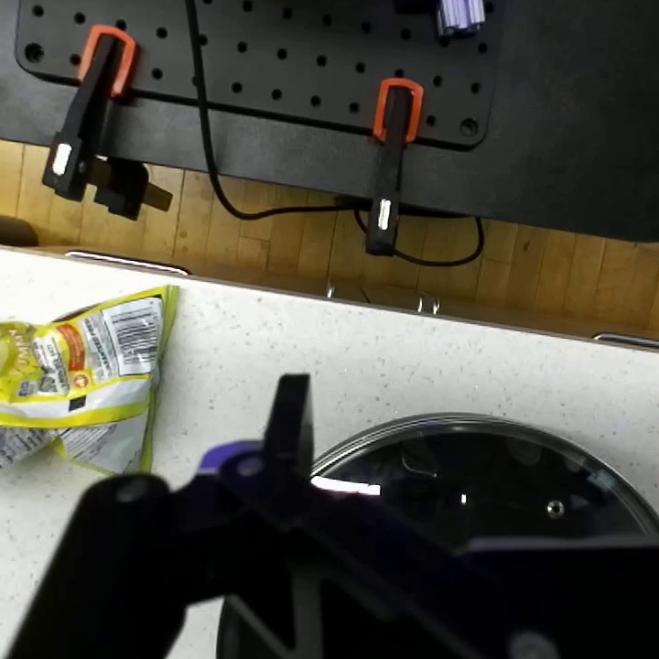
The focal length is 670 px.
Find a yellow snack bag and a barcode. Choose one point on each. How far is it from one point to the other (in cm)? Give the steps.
Yellow snack bag: at (5, 387), depth ~ 35.8 cm
Barcode: at (135, 317), depth ~ 38.8 cm
Gap in the image plane ~ 7.1 cm
Depth gap = 38.8 - 35.8 = 3.0 cm
Straight-line distance = sqrt(gap in the image plane**2 + depth gap**2) = sqrt(7.1**2 + 3.0**2) = 7.7 cm
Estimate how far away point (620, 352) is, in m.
0.44
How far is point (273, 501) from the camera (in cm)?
10.1
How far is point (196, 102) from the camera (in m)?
0.43
